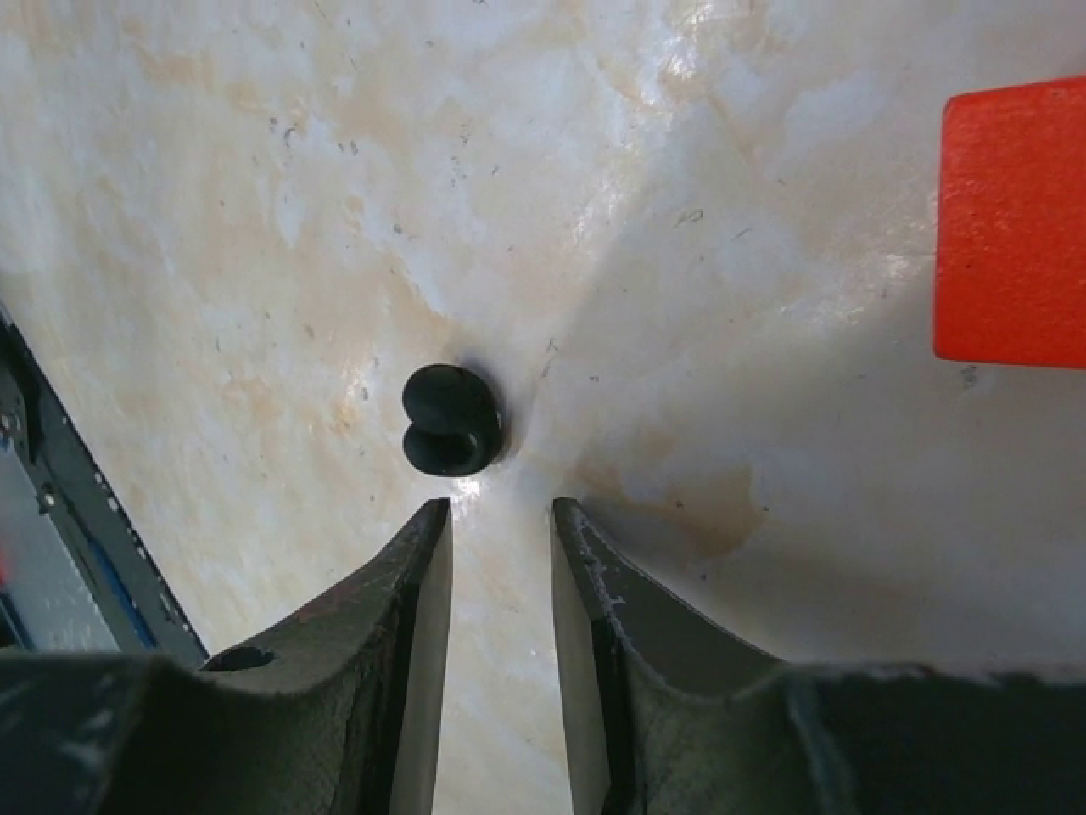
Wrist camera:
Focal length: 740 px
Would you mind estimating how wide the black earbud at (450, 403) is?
Roughly 1.9cm
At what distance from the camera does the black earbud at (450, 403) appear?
Roughly 15.2cm
